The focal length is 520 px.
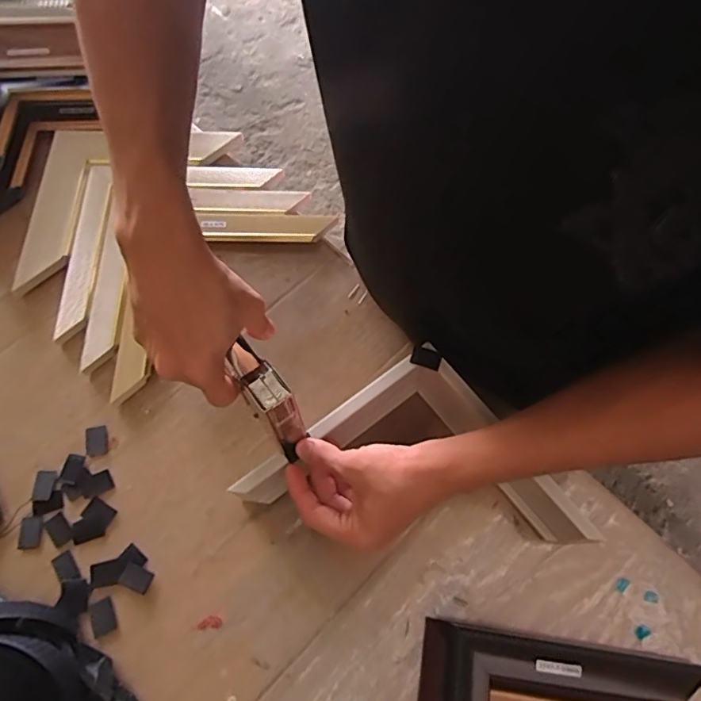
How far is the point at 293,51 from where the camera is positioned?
179.3 centimetres

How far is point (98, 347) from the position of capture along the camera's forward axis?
18.77 inches

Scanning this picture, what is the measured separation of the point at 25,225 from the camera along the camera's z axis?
52.5cm

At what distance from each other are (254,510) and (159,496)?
0.083m

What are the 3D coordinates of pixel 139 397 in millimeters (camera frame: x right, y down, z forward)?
(-191, 43, 468)

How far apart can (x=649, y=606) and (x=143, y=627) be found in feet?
1.348

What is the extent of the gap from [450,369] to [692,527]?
1.168 m

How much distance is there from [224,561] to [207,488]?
0.063 meters

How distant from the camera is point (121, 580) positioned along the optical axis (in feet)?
1.358

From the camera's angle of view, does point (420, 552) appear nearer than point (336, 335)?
Yes

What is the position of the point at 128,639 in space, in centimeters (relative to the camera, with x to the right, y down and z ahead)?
(-17.1, 22.3, 39.9)

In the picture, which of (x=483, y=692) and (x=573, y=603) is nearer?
(x=483, y=692)

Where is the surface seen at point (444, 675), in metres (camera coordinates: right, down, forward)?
(0.071, 0.245, 0.390)

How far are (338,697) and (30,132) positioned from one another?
0.627m

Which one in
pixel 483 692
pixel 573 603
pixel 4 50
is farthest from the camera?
pixel 4 50

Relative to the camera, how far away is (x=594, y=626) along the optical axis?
449 mm

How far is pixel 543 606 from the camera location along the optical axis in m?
0.469

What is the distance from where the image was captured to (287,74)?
1.754m

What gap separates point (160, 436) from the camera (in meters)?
0.464

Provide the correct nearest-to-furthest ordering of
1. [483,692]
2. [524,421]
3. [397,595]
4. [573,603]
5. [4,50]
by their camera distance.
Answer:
[524,421] → [483,692] → [397,595] → [573,603] → [4,50]

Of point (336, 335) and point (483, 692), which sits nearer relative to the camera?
point (483, 692)

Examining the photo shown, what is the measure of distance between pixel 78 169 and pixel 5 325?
0.184 m

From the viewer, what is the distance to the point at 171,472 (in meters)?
0.454
